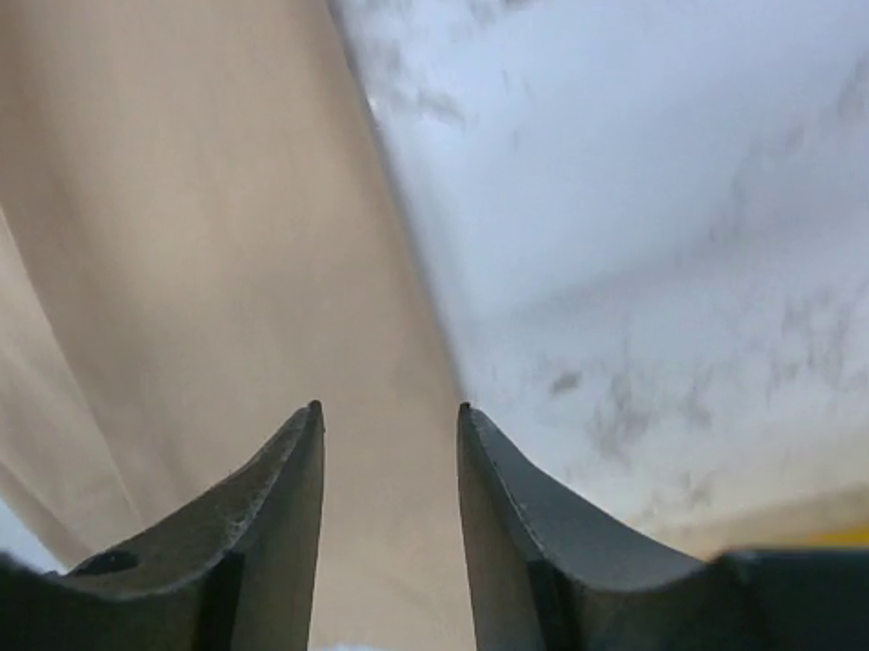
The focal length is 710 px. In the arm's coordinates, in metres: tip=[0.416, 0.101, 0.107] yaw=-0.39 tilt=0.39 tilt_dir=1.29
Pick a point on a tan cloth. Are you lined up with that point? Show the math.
Tan cloth: at (113, 231)
Spot straight below the gripper: (404, 263)
Offset right in the picture ≈ -0.095 m
Offset up in the picture ≈ 0.011 m
Picture right, in the arm's axes = (cos(yaw), sin(yaw)) = (cos(-0.39), sin(-0.39)) = (0.925, -0.380)
Picture up, in the arm's axes = (-sin(yaw), cos(yaw)) = (0.380, 0.925)
Move = offset right × picture right + offset up × picture up = -0.095 × (0.925, -0.380) + 0.011 × (0.380, 0.925) = (-0.084, 0.046) m
Target = tip + move = (0.416, 0.101) + (-0.084, 0.046) = (0.332, 0.147) m
Length of the move = √((-0.084)² + 0.046²) = 0.096 m
Lined up (within 0.02 m)? 0.096 ≥ 0.02, so no
